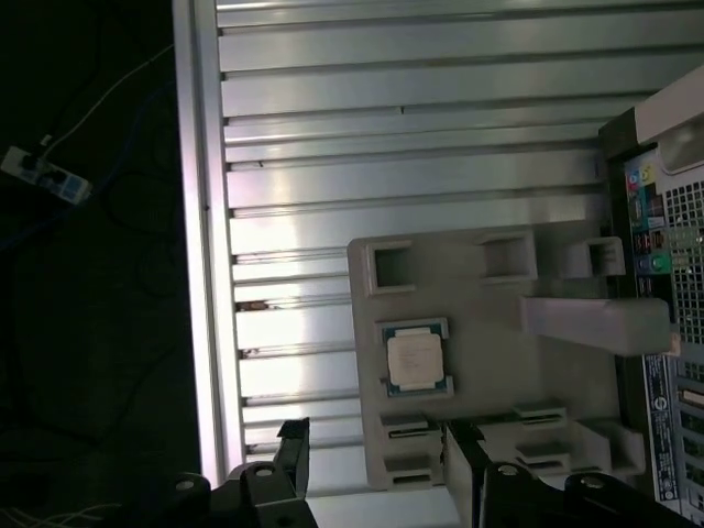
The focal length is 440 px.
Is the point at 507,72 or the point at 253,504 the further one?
the point at 507,72

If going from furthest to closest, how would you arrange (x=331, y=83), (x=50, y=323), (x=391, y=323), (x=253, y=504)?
1. (x=50, y=323)
2. (x=331, y=83)
3. (x=391, y=323)
4. (x=253, y=504)

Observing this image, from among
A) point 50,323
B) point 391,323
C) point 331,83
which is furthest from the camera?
point 50,323

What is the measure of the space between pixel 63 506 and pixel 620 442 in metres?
1.365

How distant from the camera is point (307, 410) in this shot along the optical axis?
363mm

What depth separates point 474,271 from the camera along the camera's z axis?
14.29 inches

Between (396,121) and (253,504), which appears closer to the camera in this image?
(253,504)

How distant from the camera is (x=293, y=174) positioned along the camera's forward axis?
0.369 m

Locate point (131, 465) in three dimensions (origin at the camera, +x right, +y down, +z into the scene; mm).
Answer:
(-591, 526, 1153)

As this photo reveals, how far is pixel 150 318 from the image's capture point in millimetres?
1163

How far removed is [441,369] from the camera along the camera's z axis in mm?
346

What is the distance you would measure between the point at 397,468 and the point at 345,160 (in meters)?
0.255

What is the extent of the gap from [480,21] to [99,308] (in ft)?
3.795

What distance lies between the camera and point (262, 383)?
362 millimetres

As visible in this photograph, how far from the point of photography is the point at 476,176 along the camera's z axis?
1.222ft

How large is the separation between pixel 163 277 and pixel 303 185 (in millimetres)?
929

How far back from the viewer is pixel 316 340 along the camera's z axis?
14.34 inches

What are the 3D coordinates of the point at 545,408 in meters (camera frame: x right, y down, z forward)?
(0.153, 0.110, 0.342)

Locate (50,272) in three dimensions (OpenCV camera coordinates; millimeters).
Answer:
(-809, 7, 1153)

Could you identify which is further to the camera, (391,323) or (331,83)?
(331,83)

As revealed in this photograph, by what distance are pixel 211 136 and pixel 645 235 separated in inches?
14.22

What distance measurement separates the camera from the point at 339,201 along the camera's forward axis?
370 mm

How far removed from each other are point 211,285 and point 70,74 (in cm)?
118.7
